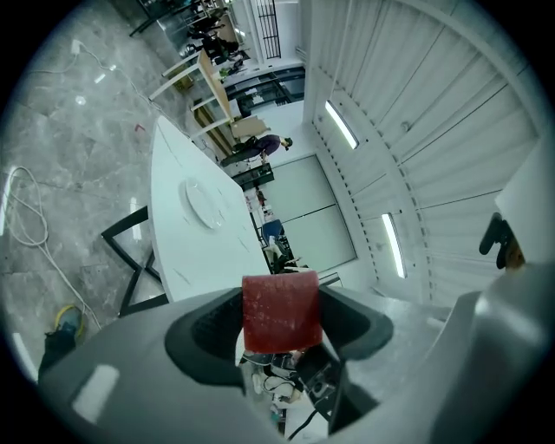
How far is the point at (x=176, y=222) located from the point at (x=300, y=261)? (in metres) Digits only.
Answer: 3.88
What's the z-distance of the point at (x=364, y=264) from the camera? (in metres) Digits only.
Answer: 3.42
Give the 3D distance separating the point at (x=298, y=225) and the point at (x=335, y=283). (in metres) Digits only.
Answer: 1.95
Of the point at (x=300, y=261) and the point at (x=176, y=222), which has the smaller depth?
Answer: point at (x=176, y=222)
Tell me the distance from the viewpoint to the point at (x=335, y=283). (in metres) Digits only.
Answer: 3.18
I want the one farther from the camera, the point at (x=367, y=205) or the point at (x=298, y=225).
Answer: point at (x=298, y=225)
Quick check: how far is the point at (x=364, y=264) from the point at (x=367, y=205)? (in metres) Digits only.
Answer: 1.82
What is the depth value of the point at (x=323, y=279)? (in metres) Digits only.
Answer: 3.36
